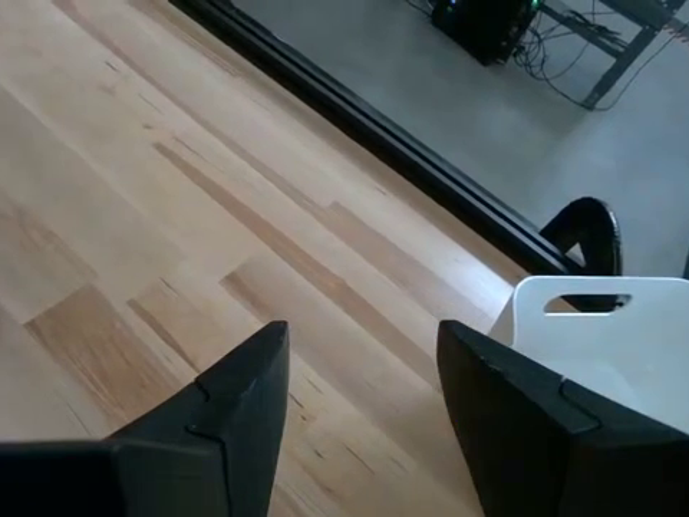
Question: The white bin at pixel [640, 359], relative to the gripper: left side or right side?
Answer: right

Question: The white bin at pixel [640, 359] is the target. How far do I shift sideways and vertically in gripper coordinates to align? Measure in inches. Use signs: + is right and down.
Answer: [7.5, 4.3]

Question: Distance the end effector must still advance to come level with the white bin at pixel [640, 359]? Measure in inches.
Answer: 6.3

